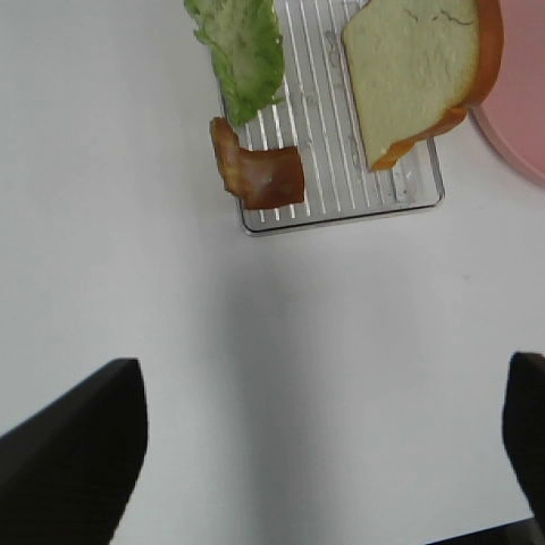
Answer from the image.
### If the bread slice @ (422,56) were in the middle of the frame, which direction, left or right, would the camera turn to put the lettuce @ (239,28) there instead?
left

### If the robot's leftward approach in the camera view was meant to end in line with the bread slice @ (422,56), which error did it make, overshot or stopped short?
overshot

